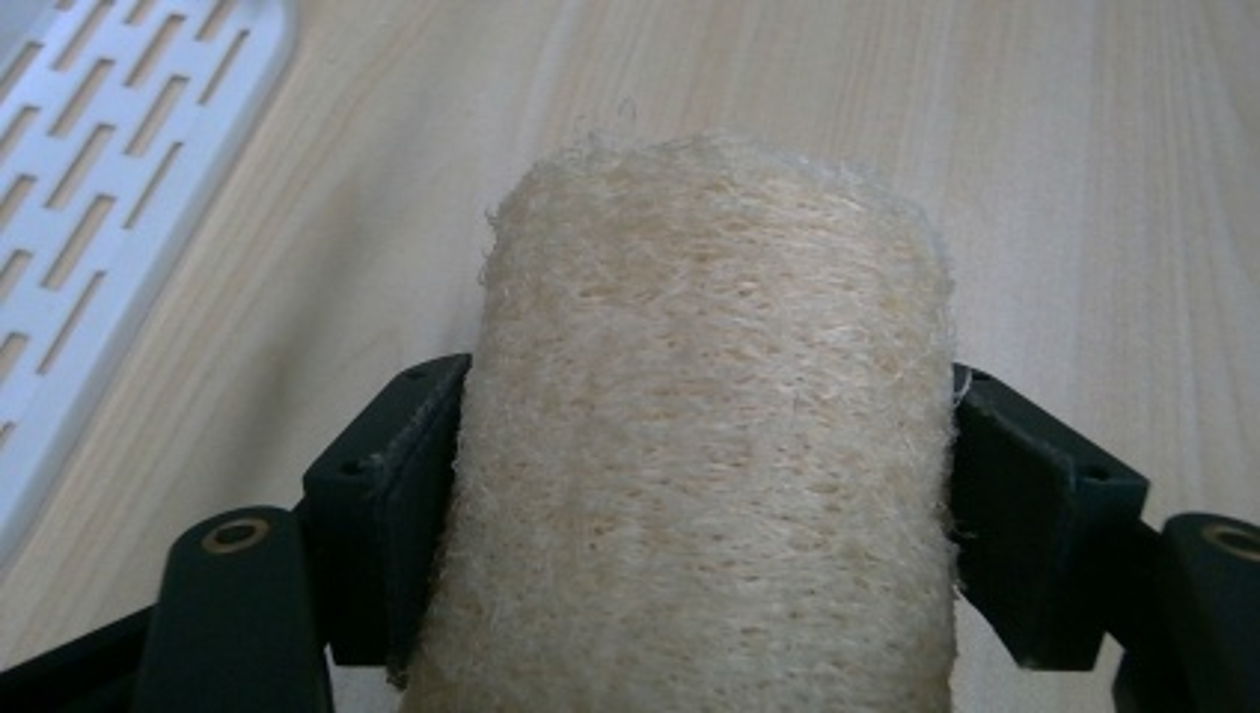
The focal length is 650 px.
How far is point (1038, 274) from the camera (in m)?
0.13
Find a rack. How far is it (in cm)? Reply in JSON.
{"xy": [105, 194], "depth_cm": 13.4}
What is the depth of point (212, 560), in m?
0.06
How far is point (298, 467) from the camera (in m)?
0.12
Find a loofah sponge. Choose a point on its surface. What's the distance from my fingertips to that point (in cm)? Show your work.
Where the fingertips would meet: at (685, 399), depth ~ 11.4 cm
Loofah sponge: at (705, 447), depth ~ 6.2 cm
Forward = object depth - fingertip depth = 6.2 - 11.4 = -5.2 cm
Right of the fingertips ~ -0.2 cm
Down from the fingertips ~ 0.1 cm
Total distance = sqrt(forward**2 + right**2 + down**2) = sqrt((-5.2)**2 + (-0.2)**2 + 0.1**2) = 5.2 cm
